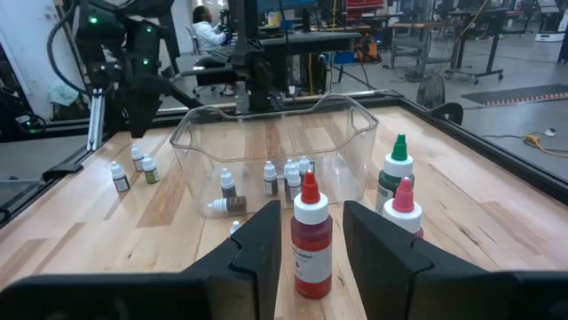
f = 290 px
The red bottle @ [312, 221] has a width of 3 cm.
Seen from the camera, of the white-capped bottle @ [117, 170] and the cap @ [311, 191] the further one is the white-capped bottle.
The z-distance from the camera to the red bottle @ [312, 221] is 22 cm.
